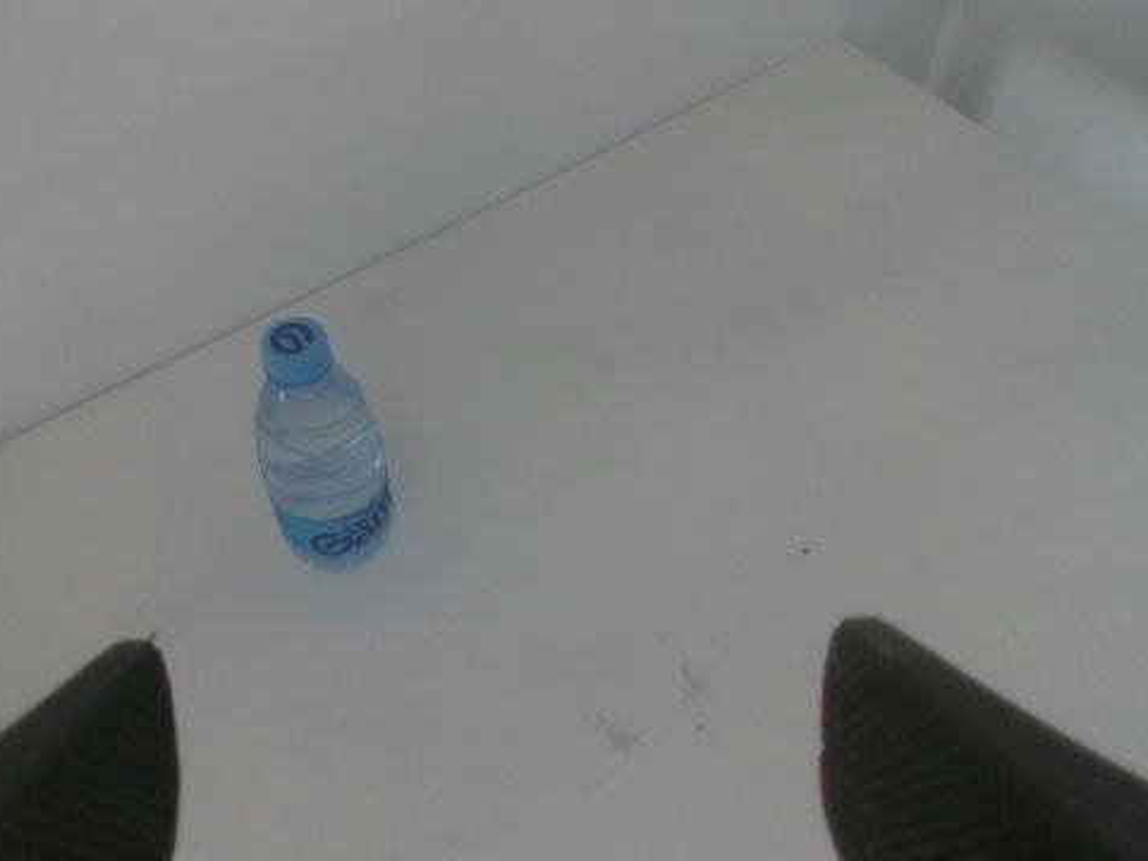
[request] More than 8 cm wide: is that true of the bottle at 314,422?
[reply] no
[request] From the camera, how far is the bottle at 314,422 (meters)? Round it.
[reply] 0.52
